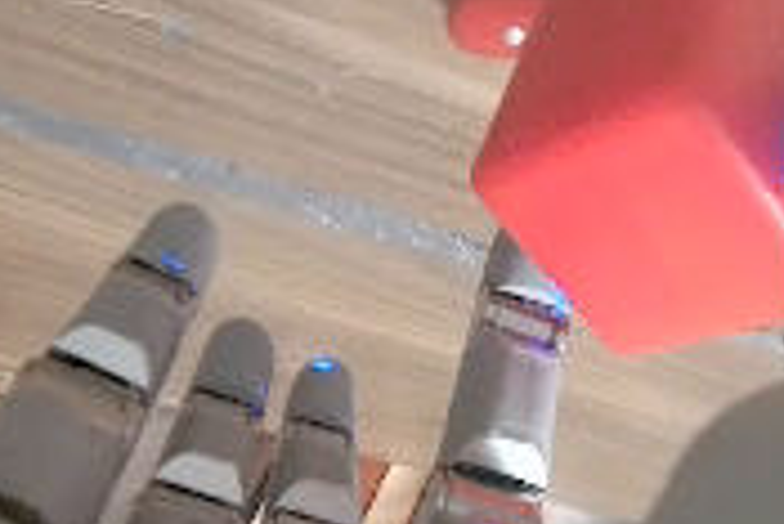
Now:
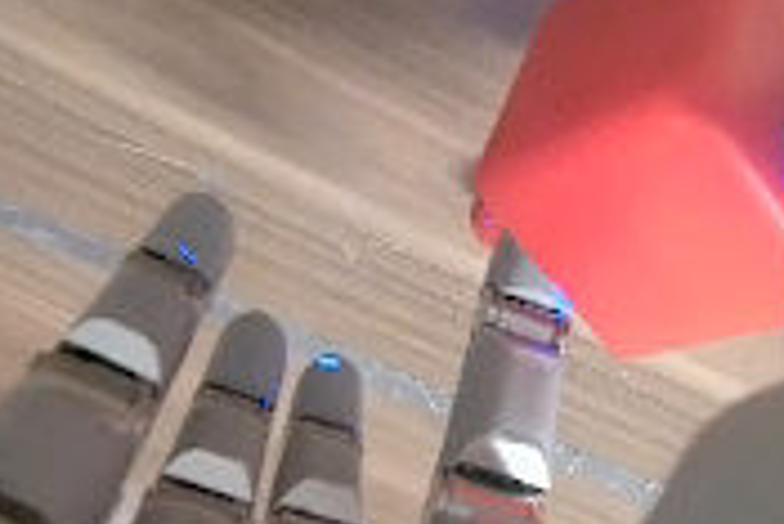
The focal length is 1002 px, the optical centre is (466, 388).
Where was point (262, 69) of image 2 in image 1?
out of view
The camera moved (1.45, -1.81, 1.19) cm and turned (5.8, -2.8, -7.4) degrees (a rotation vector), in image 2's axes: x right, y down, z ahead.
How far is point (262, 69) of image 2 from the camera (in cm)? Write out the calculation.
In image 1: out of view, so can't triangulate
Depth ≈ 22.4 cm
